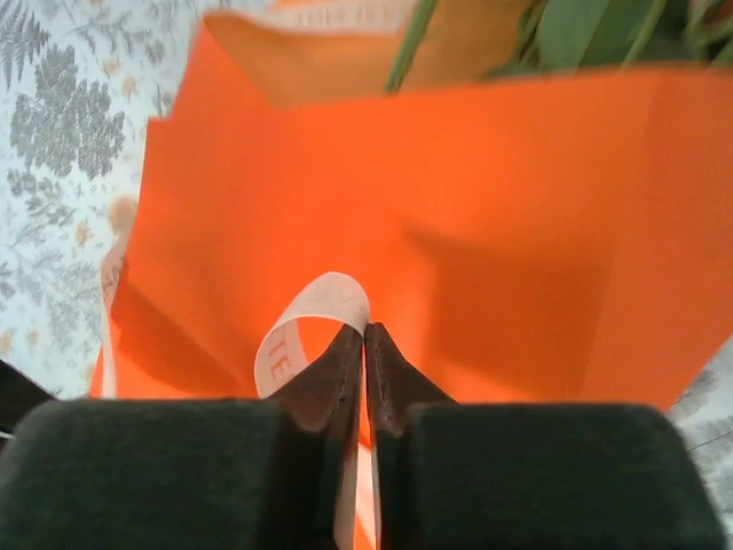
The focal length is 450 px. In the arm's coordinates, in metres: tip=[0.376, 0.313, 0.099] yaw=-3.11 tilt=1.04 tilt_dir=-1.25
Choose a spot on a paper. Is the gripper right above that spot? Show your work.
Paper: pixel (515, 218)
Spot straight below the gripper: (397, 330)
Gap right in the picture ≈ 0.047 m
Gap up in the picture ≈ 0.038 m
Picture right, in the arm's axes = (cos(yaw), sin(yaw)) = (cos(-3.11), sin(-3.11)) = (-1.000, -0.032)
Picture up, in the arm's axes = (-sin(yaw), cos(yaw)) = (0.032, -1.000)
Move = gap right × picture right + gap up × picture up = 0.047 × (-1.000, -0.032) + 0.038 × (0.032, -1.000) = (-0.046, -0.040) m
Goal = tip + move = (0.376, 0.313) + (-0.046, -0.040) = (0.330, 0.273) m
Length of the move = √((-0.046)² + (-0.040)²) = 0.061 m
Lined up (within 0.02 m)? 0.061 ≥ 0.02, so no
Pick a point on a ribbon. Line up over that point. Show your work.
Ribbon: pixel (312, 309)
Spot straight below the gripper: (397, 330)
Gap right in the picture ≈ -0.015 m
Gap up in the picture ≈ 0.006 m
Picture right, in the arm's axes = (cos(yaw), sin(yaw)) = (cos(-3.11), sin(-3.11)) = (-1.000, -0.032)
Picture up, in the arm's axes = (-sin(yaw), cos(yaw)) = (0.032, -1.000)
Move = gap right × picture right + gap up × picture up = -0.015 × (-1.000, -0.032) + 0.006 × (0.032, -1.000) = (0.015, -0.006) m
Goal = tip + move = (0.376, 0.313) + (0.015, -0.006) = (0.391, 0.307) m
Length of the move = √(0.015² + (-0.006)²) = 0.016 m
Lined up before the move (within 0.02 m)? 0.016 < 0.02, so yes
